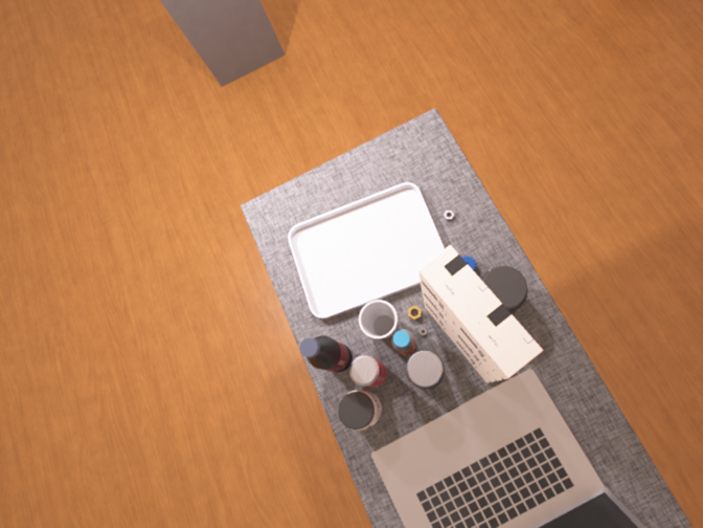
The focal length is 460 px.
The jar seen at (506, 286) is less than 50 centimetres from camera, true? Write 1 for yes and 0 for no. 0
Compute the depth of the cup seen at (378, 320) in camera coordinates. Roughly is fine. The cup seen at (378, 320) sits about 97 centimetres away.
What's the camera depth reading for the point at (638, 244)? Roughly is fine. The depth is 169 centimetres.
Is the point at (616, 104) nearer than 260 centimetres to the camera or not? Write 1 for yes and 0 for no. 1
How far is the point at (321, 277) from where the picture was taken? Roughly is fine. The point at (321, 277) sits about 102 centimetres away.
the depth at the point at (414, 462)? Roughly is fine. 88 centimetres or so.
what is distance of the point at (71, 182) to the camera
Roughly is fine. The point at (71, 182) sits about 224 centimetres away.
Report the depth value at the point at (338, 273). Roughly is fine. Looks like 102 centimetres.
